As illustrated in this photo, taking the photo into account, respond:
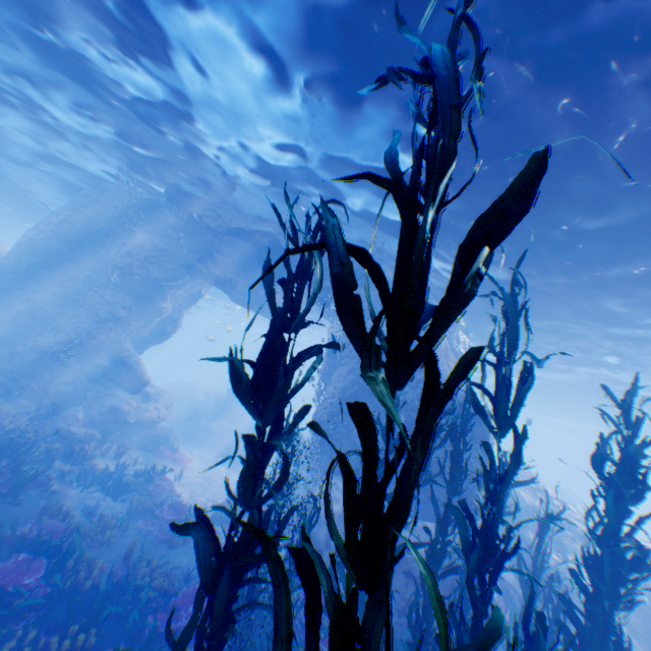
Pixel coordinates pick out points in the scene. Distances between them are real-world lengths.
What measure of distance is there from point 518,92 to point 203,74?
24.1 feet

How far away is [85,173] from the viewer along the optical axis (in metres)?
16.3

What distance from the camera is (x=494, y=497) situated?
3945mm

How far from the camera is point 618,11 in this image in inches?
190

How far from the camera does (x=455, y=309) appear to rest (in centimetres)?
152

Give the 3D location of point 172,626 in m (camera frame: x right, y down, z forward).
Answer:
(-3.43, 6.73, 7.29)

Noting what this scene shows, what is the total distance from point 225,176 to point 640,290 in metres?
15.4

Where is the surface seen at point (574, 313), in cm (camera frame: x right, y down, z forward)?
(1095, -52, 1434)

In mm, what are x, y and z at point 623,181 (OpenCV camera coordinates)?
(6830, -3304, 7473)

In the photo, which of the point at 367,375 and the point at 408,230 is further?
the point at 408,230

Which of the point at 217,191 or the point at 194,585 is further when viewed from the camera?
the point at 217,191

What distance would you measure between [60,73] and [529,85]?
12.9 m

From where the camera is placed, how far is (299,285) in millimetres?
3229

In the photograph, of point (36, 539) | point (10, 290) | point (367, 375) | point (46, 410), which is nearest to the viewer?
point (367, 375)

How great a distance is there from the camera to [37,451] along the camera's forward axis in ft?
37.7

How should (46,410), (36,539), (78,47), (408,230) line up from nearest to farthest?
(408,230)
(36,539)
(78,47)
(46,410)

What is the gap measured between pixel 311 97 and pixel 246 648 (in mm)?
11416

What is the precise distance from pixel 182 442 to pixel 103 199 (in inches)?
664

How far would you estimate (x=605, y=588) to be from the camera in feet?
16.4

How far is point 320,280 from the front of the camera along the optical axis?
3109 mm

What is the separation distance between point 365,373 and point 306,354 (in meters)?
2.25

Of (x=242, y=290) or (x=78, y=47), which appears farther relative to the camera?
(x=242, y=290)

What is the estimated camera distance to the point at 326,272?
14781mm
